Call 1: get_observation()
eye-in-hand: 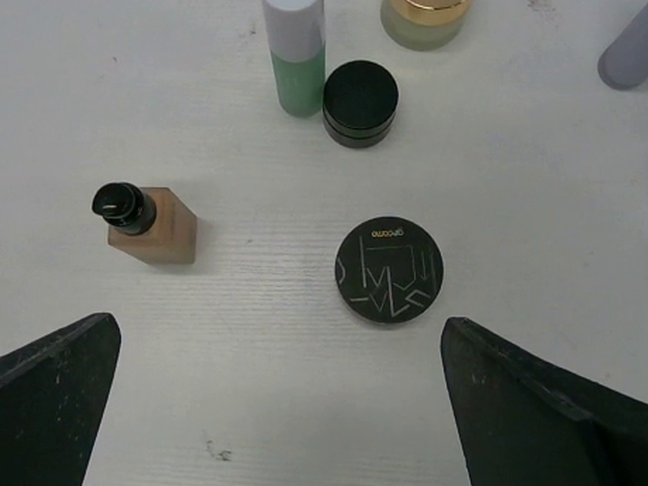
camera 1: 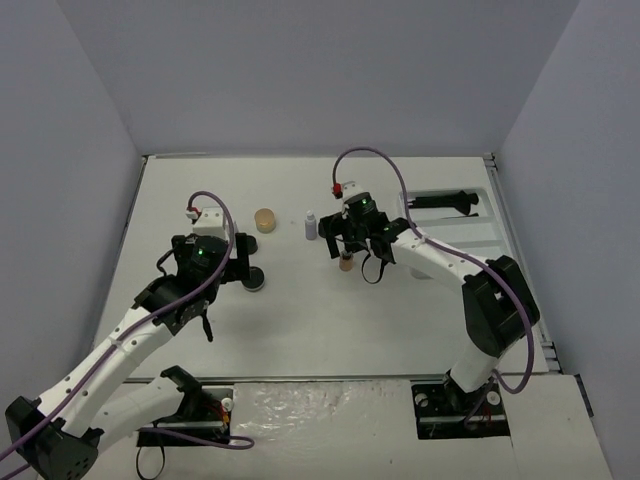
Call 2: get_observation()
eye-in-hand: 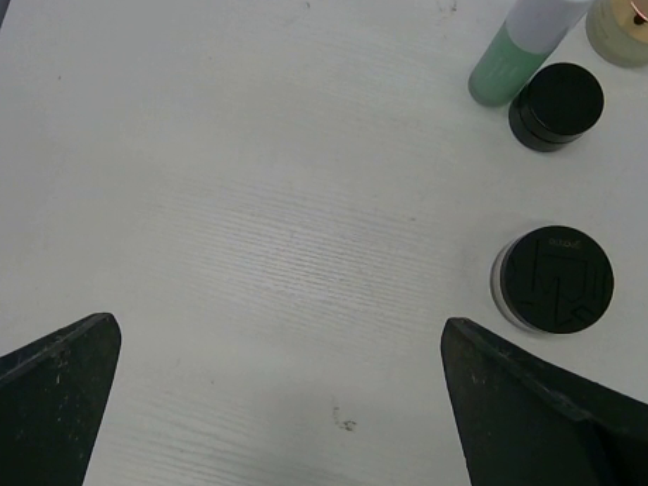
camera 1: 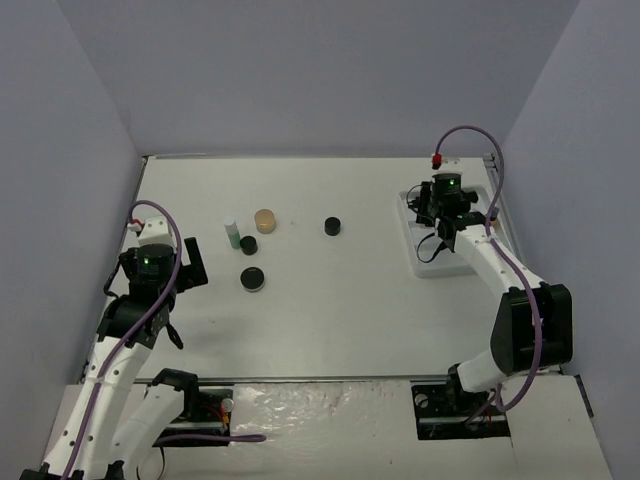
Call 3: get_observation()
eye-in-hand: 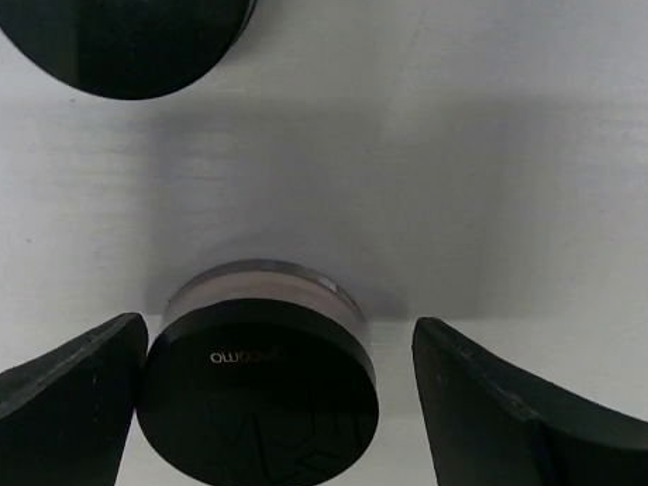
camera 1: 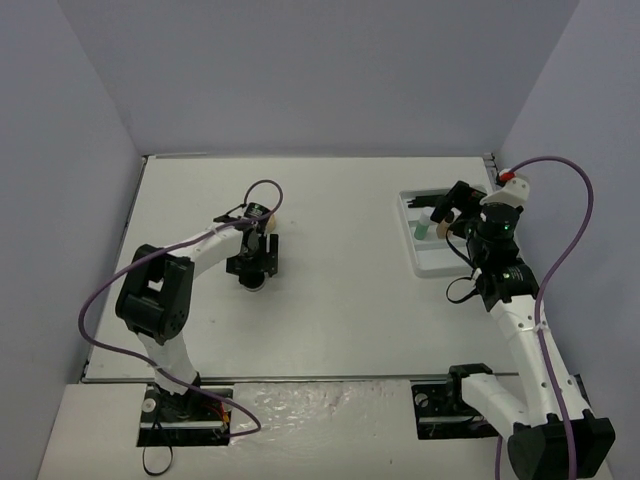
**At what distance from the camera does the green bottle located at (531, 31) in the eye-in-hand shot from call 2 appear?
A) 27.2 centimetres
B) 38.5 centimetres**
A

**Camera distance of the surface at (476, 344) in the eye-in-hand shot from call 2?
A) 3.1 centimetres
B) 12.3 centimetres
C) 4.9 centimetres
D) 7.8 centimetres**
B

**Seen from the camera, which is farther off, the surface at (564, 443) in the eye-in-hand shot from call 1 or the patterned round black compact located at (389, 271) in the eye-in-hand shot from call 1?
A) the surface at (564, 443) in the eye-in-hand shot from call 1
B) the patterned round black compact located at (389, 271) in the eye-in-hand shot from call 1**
B

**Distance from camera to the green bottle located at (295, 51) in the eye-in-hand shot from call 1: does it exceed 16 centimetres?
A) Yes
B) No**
A

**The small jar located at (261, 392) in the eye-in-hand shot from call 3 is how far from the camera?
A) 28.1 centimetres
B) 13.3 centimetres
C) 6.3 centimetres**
B

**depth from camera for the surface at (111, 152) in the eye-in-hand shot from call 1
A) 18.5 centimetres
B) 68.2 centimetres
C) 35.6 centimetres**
C

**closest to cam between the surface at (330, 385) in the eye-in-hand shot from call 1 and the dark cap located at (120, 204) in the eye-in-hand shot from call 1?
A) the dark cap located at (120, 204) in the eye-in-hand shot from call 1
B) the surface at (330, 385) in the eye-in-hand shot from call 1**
A

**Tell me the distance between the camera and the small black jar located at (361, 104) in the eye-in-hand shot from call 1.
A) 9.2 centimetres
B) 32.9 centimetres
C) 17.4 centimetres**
B

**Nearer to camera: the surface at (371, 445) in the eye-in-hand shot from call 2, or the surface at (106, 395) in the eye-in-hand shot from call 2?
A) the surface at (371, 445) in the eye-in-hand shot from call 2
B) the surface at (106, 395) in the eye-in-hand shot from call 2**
B

